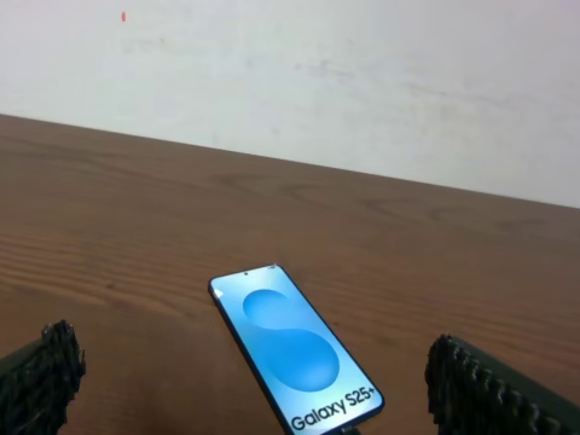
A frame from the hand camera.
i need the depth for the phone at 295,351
About 0.296 m
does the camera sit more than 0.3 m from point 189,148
Yes
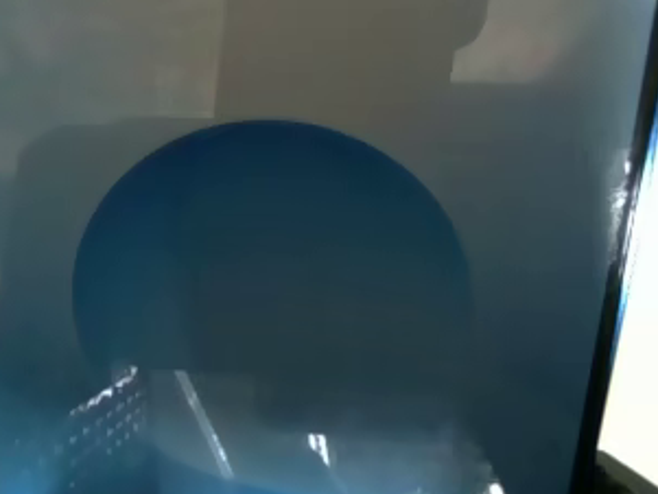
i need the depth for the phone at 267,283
About 0.077 m
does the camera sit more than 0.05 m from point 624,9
Yes
